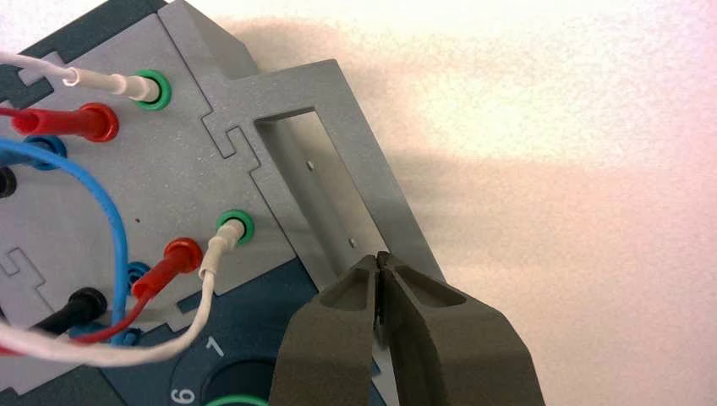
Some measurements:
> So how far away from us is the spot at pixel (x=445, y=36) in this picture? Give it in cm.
20.1 cm.
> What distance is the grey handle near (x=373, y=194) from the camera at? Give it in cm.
13.4 cm.
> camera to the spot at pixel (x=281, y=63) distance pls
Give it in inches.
8.0 in.
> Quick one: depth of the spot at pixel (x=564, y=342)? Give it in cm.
24.5 cm.
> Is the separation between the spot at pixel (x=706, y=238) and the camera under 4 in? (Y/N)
N.
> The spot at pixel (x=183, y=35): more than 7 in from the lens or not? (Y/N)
N.
